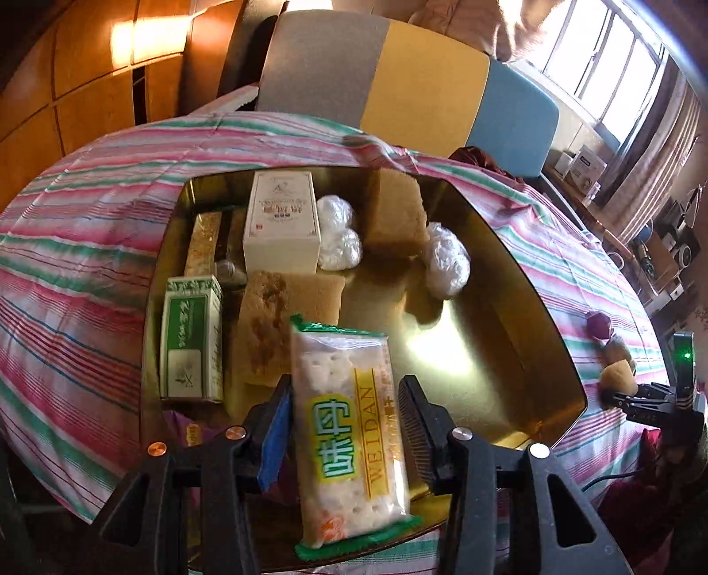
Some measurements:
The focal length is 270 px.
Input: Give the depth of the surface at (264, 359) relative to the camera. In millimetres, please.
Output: Approximately 139 millimetres.
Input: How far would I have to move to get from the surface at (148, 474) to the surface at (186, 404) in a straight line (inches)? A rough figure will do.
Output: Approximately 3 inches.
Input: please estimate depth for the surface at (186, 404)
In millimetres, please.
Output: Approximately 125 millimetres.
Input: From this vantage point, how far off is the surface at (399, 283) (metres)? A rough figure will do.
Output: Approximately 0.23 metres.
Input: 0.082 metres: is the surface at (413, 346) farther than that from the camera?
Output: Yes.
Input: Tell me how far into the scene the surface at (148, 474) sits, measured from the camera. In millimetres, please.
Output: Approximately 50 millimetres.
